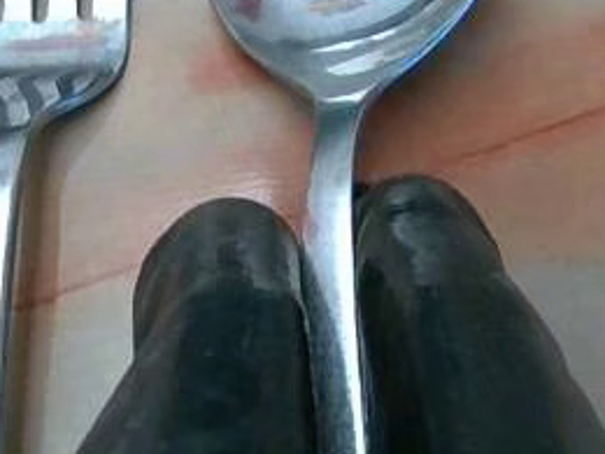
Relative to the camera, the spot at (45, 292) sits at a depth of 10.5 centimeters.
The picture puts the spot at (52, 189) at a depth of 11.3 centimeters.
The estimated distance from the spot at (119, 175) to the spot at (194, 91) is 1.5 centimeters.
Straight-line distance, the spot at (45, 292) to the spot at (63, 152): 2.0 centimeters.
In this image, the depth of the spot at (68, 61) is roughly 12.1 centimeters.
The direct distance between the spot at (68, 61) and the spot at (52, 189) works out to 1.8 centimeters.
